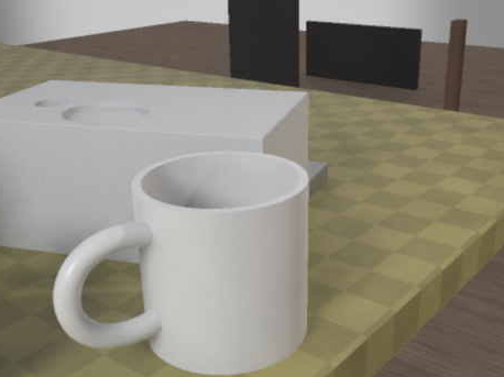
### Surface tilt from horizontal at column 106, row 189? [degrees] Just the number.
90

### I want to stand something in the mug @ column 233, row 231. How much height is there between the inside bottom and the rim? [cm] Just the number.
6.5

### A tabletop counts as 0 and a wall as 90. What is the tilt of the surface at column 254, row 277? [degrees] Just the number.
90

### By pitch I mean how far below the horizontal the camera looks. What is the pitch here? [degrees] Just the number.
21

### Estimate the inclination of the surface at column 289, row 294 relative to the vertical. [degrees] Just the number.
0

